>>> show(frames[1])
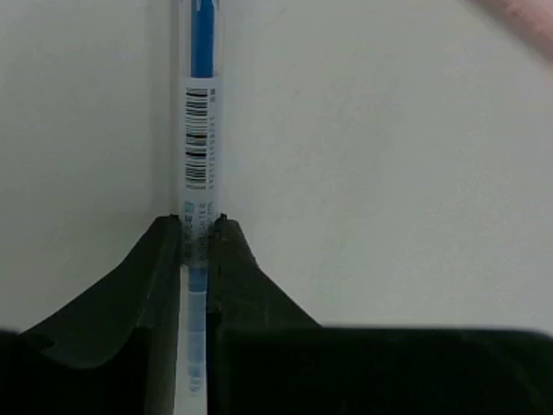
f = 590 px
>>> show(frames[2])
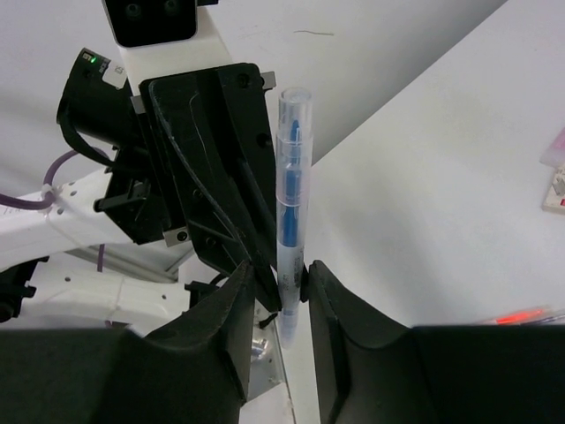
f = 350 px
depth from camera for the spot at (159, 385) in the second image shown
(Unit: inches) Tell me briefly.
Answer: Roughly 1.7 inches.
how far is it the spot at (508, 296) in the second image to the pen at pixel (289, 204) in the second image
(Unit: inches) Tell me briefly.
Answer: Close to 15.0 inches.
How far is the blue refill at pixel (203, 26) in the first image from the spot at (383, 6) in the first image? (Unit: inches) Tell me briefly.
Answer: About 1.7 inches.
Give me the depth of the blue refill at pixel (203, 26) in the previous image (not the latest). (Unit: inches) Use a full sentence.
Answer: The blue refill at pixel (203, 26) in the previous image (not the latest) sits about 5.0 inches away.
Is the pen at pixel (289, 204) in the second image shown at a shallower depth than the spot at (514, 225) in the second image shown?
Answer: yes
